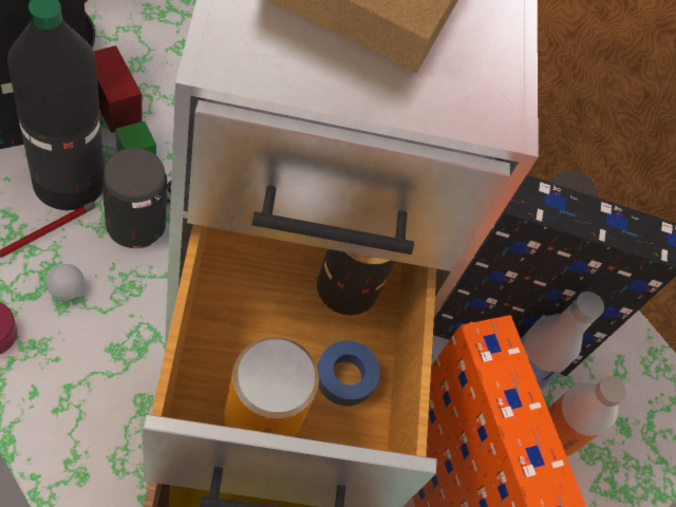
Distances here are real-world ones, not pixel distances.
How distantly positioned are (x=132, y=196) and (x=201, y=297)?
0.593ft

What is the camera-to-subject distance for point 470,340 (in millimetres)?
824

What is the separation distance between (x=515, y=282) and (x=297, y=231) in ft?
1.257

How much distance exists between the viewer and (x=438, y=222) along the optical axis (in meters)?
0.722

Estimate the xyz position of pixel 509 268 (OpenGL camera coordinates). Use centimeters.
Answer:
(18.6, -1.7, -97.3)

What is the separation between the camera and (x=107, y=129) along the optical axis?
3.959ft

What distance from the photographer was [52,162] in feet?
3.433

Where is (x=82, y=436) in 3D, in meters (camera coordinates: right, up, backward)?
(-0.281, -0.202, -1.008)

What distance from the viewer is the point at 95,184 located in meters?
1.124

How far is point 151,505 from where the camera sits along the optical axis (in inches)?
33.62

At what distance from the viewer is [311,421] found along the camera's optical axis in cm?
87.3

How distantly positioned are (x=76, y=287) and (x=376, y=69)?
1.778 ft

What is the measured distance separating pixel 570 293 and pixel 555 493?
0.279 m

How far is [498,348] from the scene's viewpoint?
825mm

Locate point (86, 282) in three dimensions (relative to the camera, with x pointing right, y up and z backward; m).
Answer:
(-0.302, -0.035, -1.097)

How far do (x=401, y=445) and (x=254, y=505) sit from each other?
14.6 cm

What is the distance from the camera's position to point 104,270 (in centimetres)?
110.8
